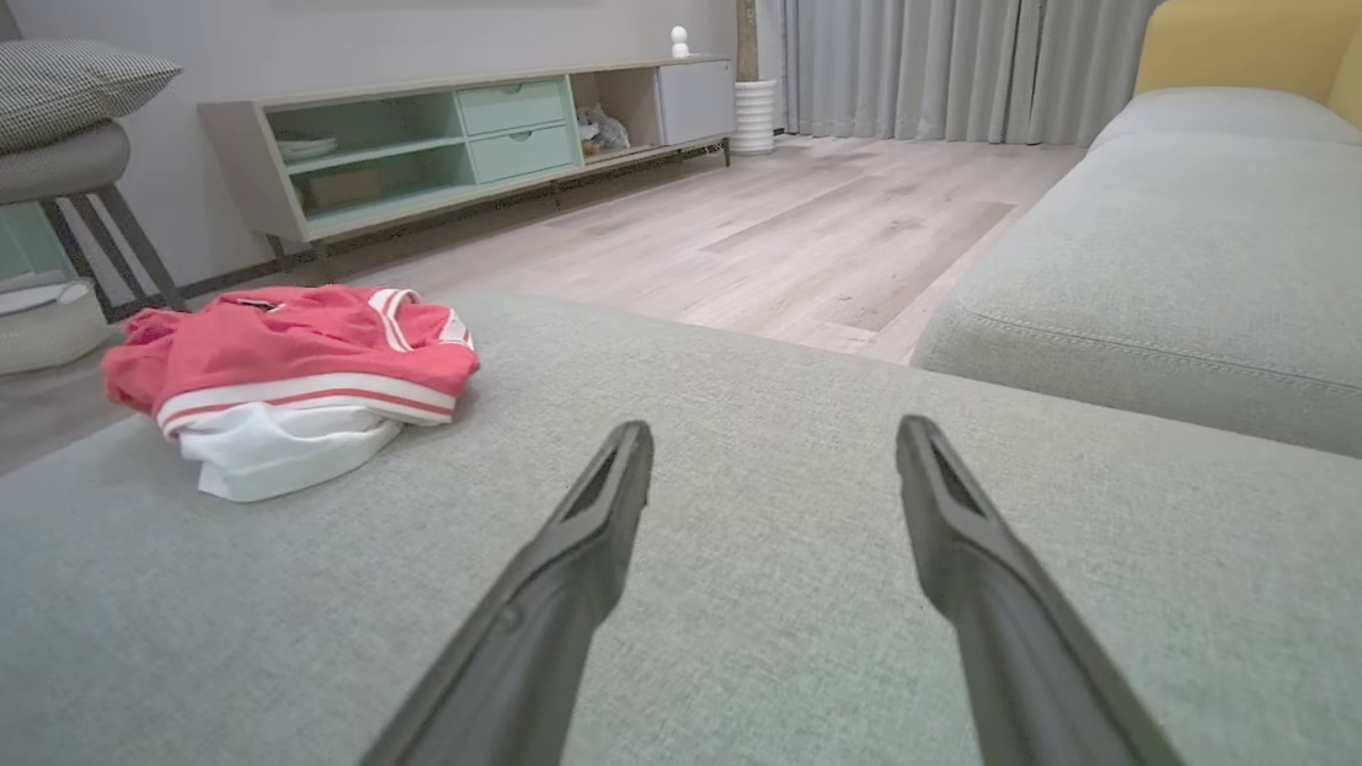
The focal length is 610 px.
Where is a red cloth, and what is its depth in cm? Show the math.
Position in the image: (336, 344)
Endpoints: (102, 366), (472, 350)
Span in the image = sqrt((472 - 102)^2 + (366 - 350)^2) = 370 px
Real span: about 18.9 cm
Distance = focal length * real span / span in the image = 610 * 18.9 / 370 = 31.2 cm
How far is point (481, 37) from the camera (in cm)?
221.4
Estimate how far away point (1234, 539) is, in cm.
22.5
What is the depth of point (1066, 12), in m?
2.92
